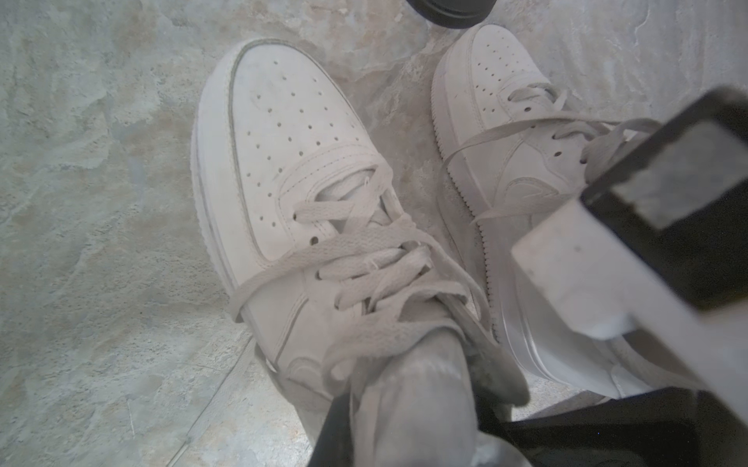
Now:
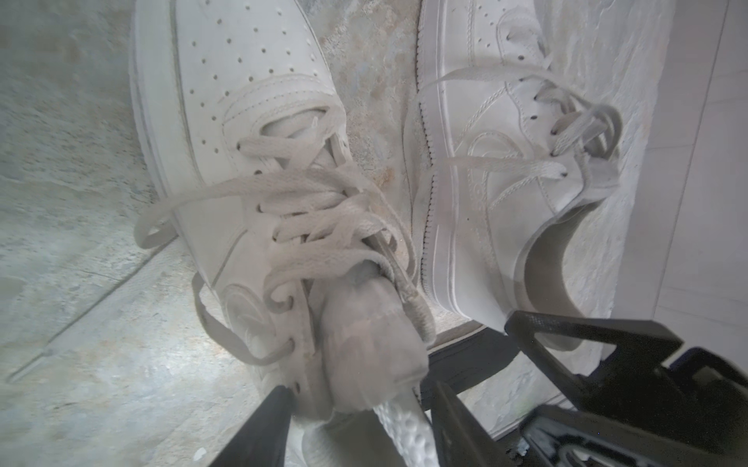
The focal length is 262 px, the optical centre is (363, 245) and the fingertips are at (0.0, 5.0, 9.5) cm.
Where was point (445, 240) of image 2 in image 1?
[509, 294]
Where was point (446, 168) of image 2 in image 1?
[489, 222]
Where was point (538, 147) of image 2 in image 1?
[571, 179]
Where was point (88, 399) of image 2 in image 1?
out of view
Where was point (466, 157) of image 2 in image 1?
[504, 207]
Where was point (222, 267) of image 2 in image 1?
[285, 340]
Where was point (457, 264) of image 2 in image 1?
[530, 320]
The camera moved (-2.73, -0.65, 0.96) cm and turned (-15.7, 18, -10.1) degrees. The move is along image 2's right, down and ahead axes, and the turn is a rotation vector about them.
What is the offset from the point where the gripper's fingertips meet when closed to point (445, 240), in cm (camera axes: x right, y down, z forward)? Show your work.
Match in image 1: (509, 294)
Lens distortion: small
With the camera's turn undone = (509, 294) rotated by (15.7, -18, 10.1) degrees = (409, 235)
Shift in x = 409 - 445 = -36 px
Pixels from centre = 409 - 363 = 46 px
Depth = (focal length × move right - pixels from centre × move ahead) / shift = (262 × (-2.73) - 46 × 0.96) / (-36) = (-715.26 - 44.16) / (-36) = -759.42 / (-36) = 21.1 cm
Right of the camera = (x - centre x) × depth / focal length = (445 - 363) × 21.1 / 262 = 6.6 cm
Down from the camera = (y - centre y) × depth / focal length = (240 - 245) × 21.1 / 262 = -0.4 cm
Offset = (right, down, depth) - fingertips = (6.6, -0.4, 21.1) - (0.0, 5.0, 9.5) = (6.6, -5.4, 11.6) cm
Would the fingertips close on that exact spot? no
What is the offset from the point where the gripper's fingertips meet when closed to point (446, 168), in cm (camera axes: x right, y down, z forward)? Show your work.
Match in image 1: (489, 222)
Lens distortion: small
With the camera's turn undone = (489, 222) rotated by (15.7, -18, 10.1) degrees = (410, 167)
Shift in x = 410 - 446 = -36 px
Pixels from centre = 410 - 363 = 47 px
Depth = (focal length × move right - pixels from centre × move ahead) / shift = (262 × (-2.73) - 47 × 0.96) / (-36) = (-715.26 - 45.12) / (-36) = -760.38 / (-36) = 21.1 cm
Right of the camera ≈ 6.7 cm
Down from the camera ≈ -5.8 cm
Offset = (right, down, depth) - fingertips = (6.7, -5.8, 21.1) - (0.0, 5.0, 9.5) = (6.7, -10.8, 11.6) cm
Would the fingertips close on that exact spot? no
